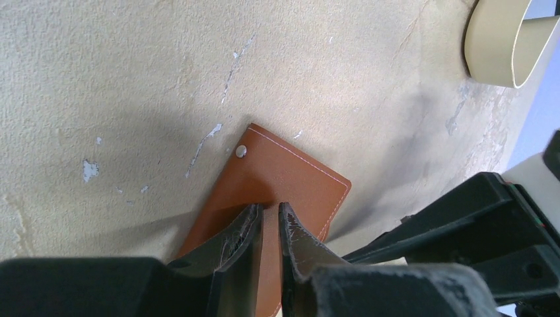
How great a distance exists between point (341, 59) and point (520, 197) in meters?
0.134

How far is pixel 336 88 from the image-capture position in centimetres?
18.1

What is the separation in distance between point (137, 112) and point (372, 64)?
154 mm

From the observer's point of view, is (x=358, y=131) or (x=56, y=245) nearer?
(x=56, y=245)

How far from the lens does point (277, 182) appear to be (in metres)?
0.156

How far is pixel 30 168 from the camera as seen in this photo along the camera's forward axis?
9.7 cm

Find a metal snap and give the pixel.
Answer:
(241,150)

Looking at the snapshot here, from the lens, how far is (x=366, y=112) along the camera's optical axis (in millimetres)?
210

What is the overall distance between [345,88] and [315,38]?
1.63 inches

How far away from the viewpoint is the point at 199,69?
0.123 metres

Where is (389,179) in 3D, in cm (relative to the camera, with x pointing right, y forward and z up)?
(9.9, 26.7, -1.7)

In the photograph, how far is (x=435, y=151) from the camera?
31.5cm

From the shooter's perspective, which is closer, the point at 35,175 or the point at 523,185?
the point at 35,175

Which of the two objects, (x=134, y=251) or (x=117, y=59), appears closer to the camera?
(x=117, y=59)

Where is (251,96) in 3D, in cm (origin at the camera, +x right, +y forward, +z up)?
(-1.6, 14.4, 3.3)

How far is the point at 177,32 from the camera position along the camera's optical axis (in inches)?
4.44

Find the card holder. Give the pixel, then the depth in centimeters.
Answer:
[284,174], 15.6 centimeters

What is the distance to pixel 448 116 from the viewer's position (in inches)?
12.07

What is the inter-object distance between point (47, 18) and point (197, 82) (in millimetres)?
52
